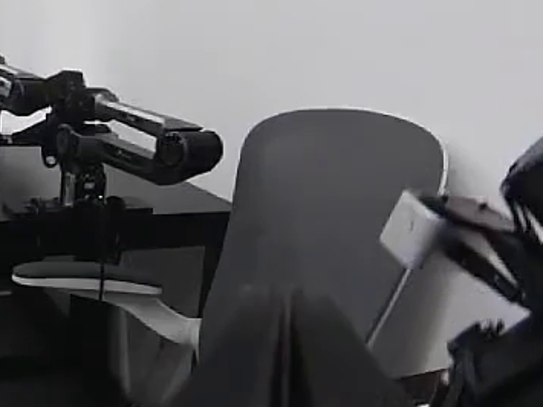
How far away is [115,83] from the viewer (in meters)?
1.965

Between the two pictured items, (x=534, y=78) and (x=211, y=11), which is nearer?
(x=534, y=78)

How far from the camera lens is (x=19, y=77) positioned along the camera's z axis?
1874 mm

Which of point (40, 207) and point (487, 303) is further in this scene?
point (40, 207)

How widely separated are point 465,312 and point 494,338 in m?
0.785

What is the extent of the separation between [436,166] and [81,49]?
1.424m

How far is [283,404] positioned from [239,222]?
119.8cm

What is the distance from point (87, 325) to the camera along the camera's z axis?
2.300 meters

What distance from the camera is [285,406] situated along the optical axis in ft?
0.371

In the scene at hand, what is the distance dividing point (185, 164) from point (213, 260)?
1.190 ft

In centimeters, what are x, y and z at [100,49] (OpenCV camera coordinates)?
(-46.8, -42.0, 204.3)

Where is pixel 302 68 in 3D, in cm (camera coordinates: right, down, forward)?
(5.4, -24.0, 132.1)

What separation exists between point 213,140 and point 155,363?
881 mm

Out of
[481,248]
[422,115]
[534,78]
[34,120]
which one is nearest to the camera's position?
[481,248]

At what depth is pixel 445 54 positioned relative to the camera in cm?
104.8

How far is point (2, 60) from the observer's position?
206.0 centimetres

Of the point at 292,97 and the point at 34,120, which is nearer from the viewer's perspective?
the point at 292,97

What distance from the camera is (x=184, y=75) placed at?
1.670 meters

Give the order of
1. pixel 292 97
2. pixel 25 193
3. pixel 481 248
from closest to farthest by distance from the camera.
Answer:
1. pixel 481 248
2. pixel 292 97
3. pixel 25 193

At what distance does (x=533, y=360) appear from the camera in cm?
27.2

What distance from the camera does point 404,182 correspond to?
3.433 feet

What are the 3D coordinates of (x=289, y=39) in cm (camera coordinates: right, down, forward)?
(3.3, -29.7, 134.4)

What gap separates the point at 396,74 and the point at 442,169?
0.197 m
